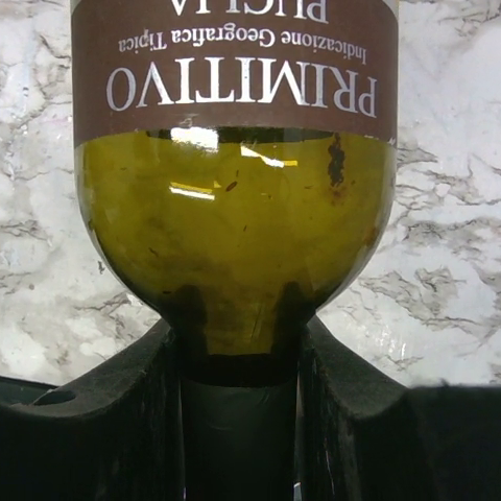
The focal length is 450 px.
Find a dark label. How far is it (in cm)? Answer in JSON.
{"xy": [187, 63], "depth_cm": 7.3}
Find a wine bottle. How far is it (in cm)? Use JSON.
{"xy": [233, 91], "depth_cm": 7.4}
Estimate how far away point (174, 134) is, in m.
0.076
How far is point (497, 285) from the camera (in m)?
0.322
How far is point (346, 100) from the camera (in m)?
0.081
